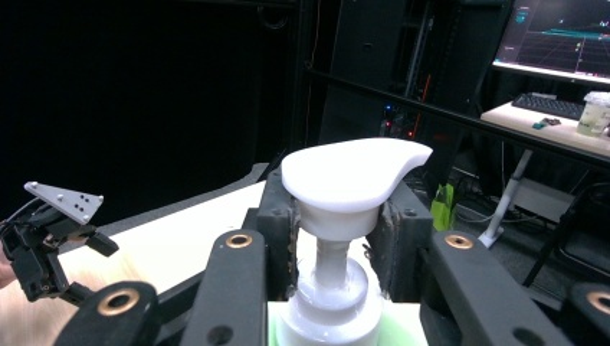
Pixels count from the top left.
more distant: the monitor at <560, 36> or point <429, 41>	point <429, 41>
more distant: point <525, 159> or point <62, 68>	point <525, 159>
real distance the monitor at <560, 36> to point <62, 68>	1.81 metres
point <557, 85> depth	1.39 metres
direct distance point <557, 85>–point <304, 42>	1.15 metres
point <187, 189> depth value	1.53 metres
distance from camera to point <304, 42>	1.45 metres
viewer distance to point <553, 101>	1.28 metres
